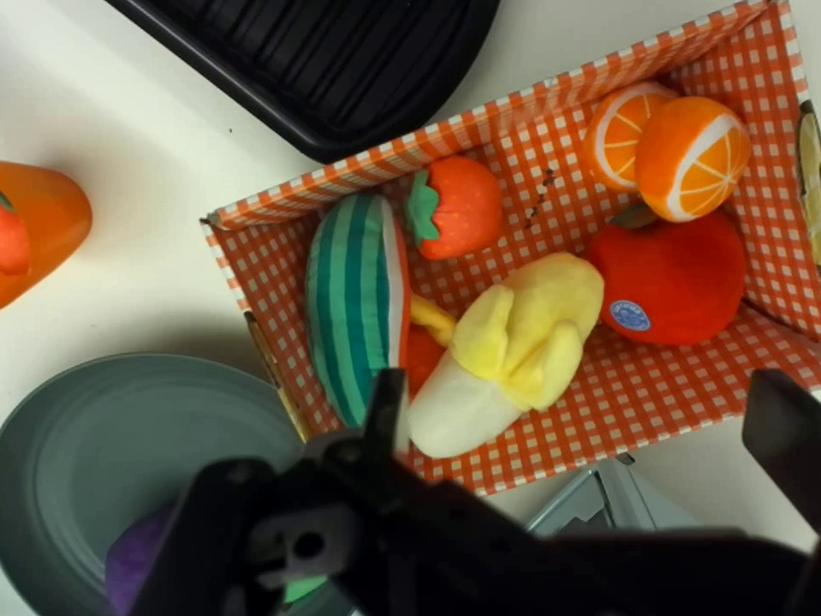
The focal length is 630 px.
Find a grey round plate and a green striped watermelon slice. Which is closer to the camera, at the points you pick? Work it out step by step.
Grey round plate: pixel (90, 427), depth ~ 41.8 cm
Green striped watermelon slice: pixel (353, 300), depth ~ 30.4 cm
Comparison: 30.4 < 41.8
Closer to the camera: green striped watermelon slice
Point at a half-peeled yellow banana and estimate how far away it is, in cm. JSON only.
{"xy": [550, 329], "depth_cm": 29.9}
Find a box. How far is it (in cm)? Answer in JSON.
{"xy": [768, 93], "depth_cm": 27.7}
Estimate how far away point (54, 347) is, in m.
0.408
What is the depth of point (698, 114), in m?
0.275
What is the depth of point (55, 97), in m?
0.360
